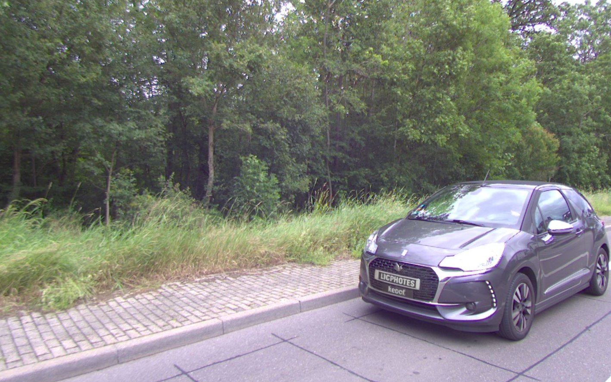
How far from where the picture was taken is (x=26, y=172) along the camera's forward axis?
13.6 meters

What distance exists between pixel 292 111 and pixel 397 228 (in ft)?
25.2

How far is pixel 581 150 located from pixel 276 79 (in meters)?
29.3

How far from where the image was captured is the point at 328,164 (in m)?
20.6

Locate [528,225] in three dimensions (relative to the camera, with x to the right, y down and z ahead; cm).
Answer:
(224, 33, 440)

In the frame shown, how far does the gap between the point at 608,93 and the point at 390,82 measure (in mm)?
25386

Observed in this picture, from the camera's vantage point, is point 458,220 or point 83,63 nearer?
point 458,220

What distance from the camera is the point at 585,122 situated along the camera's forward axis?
28.5 metres

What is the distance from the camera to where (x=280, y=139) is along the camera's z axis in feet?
39.7

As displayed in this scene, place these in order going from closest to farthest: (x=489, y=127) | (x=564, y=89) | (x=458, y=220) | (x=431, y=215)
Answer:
(x=458, y=220) → (x=431, y=215) → (x=489, y=127) → (x=564, y=89)

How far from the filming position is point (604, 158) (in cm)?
3035

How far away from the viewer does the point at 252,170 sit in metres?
11.8

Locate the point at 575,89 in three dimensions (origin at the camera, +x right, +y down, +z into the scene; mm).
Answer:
(17620, -6363, 28323)

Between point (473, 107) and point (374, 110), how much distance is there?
14.9 ft

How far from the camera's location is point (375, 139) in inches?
817

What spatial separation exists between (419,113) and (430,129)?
115cm

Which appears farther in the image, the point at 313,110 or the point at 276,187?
the point at 313,110

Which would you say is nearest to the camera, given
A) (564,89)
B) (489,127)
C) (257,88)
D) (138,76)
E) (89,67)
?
(89,67)

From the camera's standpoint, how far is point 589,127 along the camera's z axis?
32.2 meters

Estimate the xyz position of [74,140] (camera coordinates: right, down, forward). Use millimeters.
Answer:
(-5729, -1206, 10366)

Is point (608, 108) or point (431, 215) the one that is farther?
point (608, 108)

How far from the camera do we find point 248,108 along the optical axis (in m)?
11.7

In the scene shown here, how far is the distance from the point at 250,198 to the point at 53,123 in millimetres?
4868
